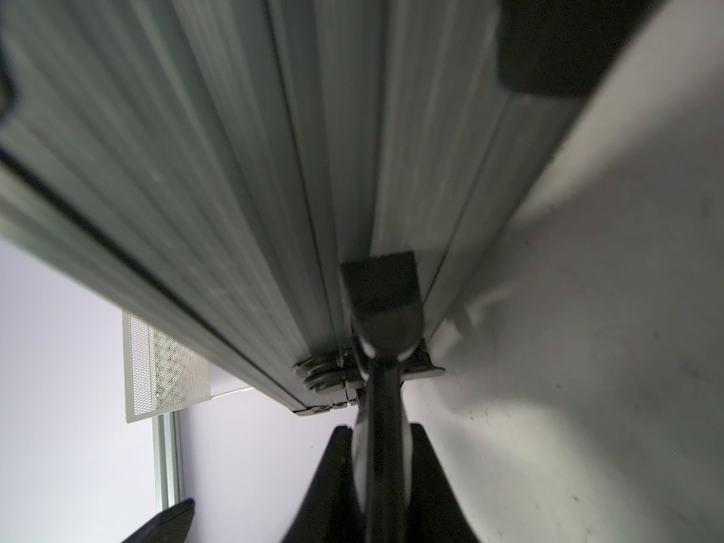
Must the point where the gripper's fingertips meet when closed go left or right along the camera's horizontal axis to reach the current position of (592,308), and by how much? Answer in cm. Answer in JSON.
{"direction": "right", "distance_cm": 4.7}

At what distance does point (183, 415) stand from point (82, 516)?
0.676 ft

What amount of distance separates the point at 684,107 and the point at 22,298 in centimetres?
92.3

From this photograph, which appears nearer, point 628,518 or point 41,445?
point 628,518

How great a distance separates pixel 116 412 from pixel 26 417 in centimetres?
14.8

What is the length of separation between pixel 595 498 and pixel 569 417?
0.065ft

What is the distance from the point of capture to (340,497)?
66mm

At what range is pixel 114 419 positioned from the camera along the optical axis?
59.0cm

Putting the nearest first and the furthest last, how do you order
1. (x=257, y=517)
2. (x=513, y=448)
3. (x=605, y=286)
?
(x=605, y=286), (x=513, y=448), (x=257, y=517)

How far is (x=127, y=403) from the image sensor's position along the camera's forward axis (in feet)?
1.572

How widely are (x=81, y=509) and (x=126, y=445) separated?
0.104 meters

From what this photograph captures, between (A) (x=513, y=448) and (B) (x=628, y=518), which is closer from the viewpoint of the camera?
(B) (x=628, y=518)

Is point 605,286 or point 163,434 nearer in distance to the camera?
point 605,286

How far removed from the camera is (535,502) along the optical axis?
11.1cm

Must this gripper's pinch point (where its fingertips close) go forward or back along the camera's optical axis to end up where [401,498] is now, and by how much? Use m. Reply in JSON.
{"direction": "back", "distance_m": 0.038}

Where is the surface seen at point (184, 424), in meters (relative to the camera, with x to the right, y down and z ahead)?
(-0.327, 0.264, 0.589)

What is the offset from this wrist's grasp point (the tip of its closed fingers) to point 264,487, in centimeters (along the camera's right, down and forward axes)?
(-18.3, 32.2, 48.2)

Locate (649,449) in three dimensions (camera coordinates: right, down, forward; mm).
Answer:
(61, 35, 62)

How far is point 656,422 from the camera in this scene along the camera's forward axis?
5.9 centimetres

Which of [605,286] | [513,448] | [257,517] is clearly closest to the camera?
[605,286]

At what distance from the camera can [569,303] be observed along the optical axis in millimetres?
75

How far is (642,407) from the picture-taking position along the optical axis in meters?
0.061

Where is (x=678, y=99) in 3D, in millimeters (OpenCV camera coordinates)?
(48, -24, 43)

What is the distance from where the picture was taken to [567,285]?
0.073 metres

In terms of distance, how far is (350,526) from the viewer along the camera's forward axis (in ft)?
0.202

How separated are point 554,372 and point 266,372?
0.101m

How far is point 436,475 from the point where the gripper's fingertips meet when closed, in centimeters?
3.4
